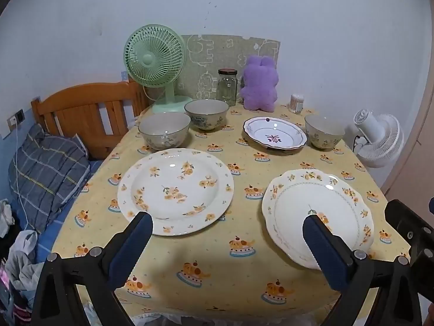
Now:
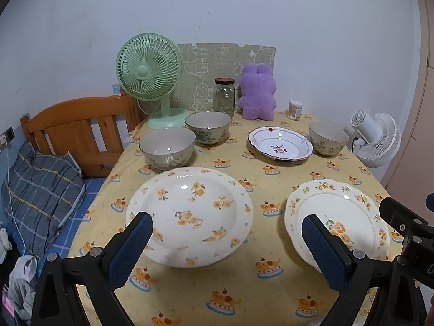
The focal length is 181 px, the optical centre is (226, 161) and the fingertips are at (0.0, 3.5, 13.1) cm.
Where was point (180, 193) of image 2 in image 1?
[170, 171]
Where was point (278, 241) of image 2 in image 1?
[255, 224]
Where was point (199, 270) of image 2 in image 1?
[174, 240]
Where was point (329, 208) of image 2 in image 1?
[314, 198]
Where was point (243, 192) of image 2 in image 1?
[228, 173]
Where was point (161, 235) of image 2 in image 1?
[147, 206]
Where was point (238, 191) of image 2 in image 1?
[223, 172]
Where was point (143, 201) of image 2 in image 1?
[135, 175]
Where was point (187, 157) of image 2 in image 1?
[181, 140]
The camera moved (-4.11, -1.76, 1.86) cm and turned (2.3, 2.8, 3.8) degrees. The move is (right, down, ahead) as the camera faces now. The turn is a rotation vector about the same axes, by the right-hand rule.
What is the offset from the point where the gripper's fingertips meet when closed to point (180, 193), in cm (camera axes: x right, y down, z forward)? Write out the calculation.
In image 1: (170, 171)
Lens distortion: small
Corrected for the turn = (170, 171) rotated by (-2.3, -2.8, -3.8) degrees = (161, 183)
Parallax in x = 161 − 180 = -19 px
Pixels from centre = 161 − 226 = -65 px
Depth = (focal length × move right − pixels from centre × move ahead) / parallax = (181 × (-4.11) − (-65) × 1.86) / (-19) = (-743.91 − (-120.9)) / (-19) = -623.01 / (-19) = 32.8 cm
Right of the camera ≈ -8.7 cm
Down from the camera ≈ 6.0 cm
From the fingertips = (right, down, depth) − fingertips = (-8.7, 6.0, 32.8) − (0.0, 3.5, 13.1) = (-8.7, 2.5, 19.7) cm
Would closing now pinch that exact spot? no
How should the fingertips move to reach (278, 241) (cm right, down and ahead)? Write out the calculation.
In image 1: (255, 224)
Lens distortion: too large to triangulate
Depth by eye ≈ 25.9 cm
Right of the camera ≈ 8.1 cm
Down from the camera ≈ 12.7 cm
From the fingertips = (right, down, depth) − fingertips = (8.1, 12.7, 25.9) − (0.0, 3.5, 13.1) = (8.1, 9.2, 12.8) cm
Would closing now pinch that exact spot? no
